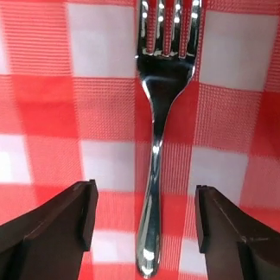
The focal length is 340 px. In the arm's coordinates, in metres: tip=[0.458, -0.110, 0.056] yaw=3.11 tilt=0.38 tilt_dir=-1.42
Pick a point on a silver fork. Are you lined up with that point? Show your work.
Silver fork: at (156, 160)
Spot straight below the gripper: (149, 160)
Error right in the image ~ 0.003 m
Error up in the image ~ 0.000 m
Image right, in the arm's axes = (cos(yaw), sin(yaw)) = (cos(3.11), sin(3.11)) = (-1.000, 0.032)
Image up, in the arm's axes = (-sin(yaw), cos(yaw)) = (-0.032, -1.000)
Move = error right * image right + error up * image up = 0.003 * (-1.000, 0.032) + 0.000 * (-0.032, -1.000) = (-0.003, 0.000) m
New position = tip + move = (0.458, -0.110) + (-0.003, 0.000) = (0.455, -0.110) m
Length of the move = sqrt((-0.003)**2 + 0.000**2) = 0.003 m
Lined up (within 0.02 m)? 0.003 < 0.02, so yes
